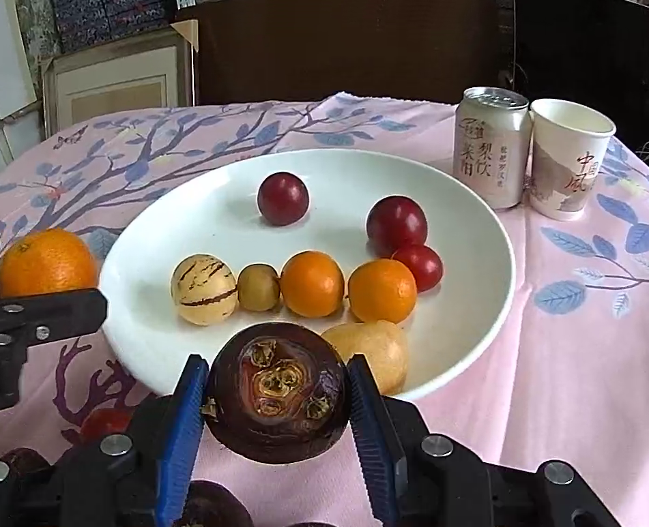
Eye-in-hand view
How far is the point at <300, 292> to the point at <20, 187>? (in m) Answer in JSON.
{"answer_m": 0.450}

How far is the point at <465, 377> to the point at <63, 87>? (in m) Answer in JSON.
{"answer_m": 1.516}

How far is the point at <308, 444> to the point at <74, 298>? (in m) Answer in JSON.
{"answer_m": 0.100}

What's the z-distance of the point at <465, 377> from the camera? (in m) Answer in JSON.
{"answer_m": 0.209}

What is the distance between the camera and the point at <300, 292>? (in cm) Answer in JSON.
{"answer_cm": 22.6}

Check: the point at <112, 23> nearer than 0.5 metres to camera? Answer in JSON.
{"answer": false}

